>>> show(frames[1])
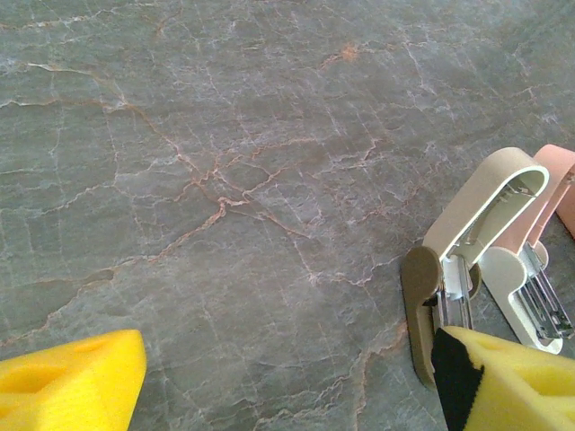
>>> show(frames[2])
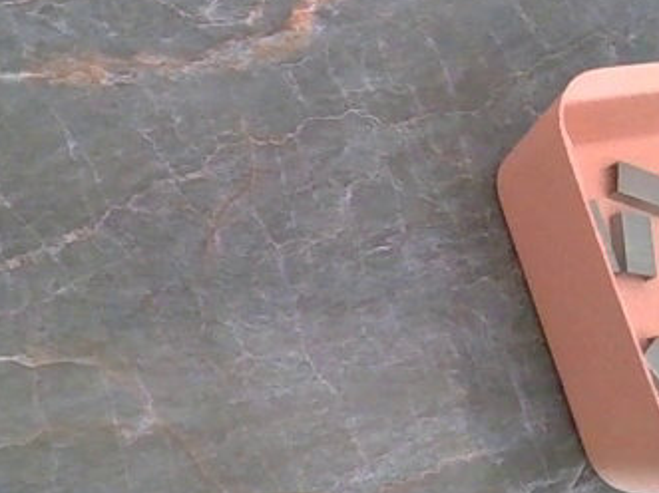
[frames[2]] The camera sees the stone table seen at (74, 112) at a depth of 21.8 centimeters.
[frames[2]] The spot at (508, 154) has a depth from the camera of 26.4 centimeters.
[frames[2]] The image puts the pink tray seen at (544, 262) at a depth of 24.2 centimeters.
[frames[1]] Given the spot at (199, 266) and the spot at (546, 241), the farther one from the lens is the spot at (546, 241).
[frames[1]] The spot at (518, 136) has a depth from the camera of 28.2 centimeters.
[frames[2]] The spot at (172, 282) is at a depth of 21.2 centimeters.
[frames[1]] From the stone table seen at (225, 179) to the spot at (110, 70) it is 7.6 centimeters.
